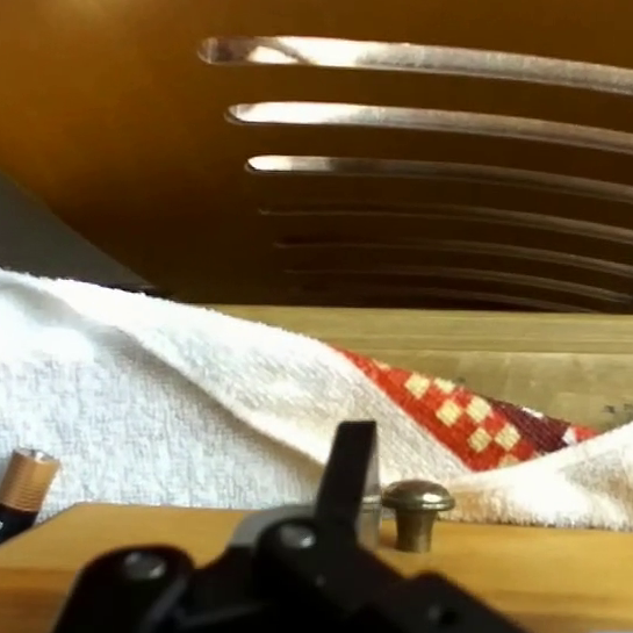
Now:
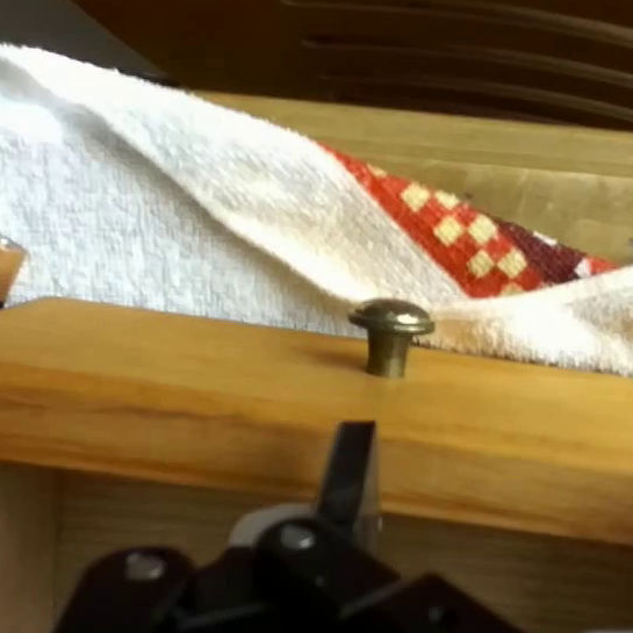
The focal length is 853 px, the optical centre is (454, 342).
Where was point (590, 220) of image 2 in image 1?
[569, 392]
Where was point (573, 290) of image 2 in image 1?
[563, 457]
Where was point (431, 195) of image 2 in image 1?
[431, 382]
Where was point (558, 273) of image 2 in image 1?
[548, 442]
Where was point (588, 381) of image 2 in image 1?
[588, 538]
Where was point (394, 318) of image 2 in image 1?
[421, 498]
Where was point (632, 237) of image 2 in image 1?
[606, 405]
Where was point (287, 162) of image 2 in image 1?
[302, 363]
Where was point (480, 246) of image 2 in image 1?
[478, 424]
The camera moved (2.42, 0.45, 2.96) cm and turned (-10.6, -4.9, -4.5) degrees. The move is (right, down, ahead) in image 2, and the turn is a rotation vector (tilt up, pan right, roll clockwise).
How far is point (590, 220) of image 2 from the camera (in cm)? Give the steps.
Match in image 1: (569, 392)
Lens distortion: small
Without the rotation = (569, 392) rotated by (10.6, 4.9, 4.5) degrees = (647, 245)
Disparity in x = 647 - 590 = 57 px
Pixels from centre = 647 - 454 = 193 px
Depth = (focal length * move right - pixels from centre * move ahead) / disparity = (853 * 2.42 - 193 * 2.96) / 57 = (2064.26 - 571.28) / 57 = 1492.98 / 57 = 26.2 cm
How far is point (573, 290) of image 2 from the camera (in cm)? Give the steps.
Match in image 1: (563, 457)
Lens distortion: small
Without the rotation = (563, 457) rotated by (10.6, 4.9, 4.5) degrees = (634, 310)
Disparity in x = 634 - 573 = 61 px
Pixels from centre = 634 - 454 = 180 px
Depth = (focal length * move right - pixels from centre * move ahead) / disparity = (853 * 2.42 - 180 * 2.96) / 61 = (2064.26 - 532.8) / 61 = 1531.46 / 61 = 25.1 cm
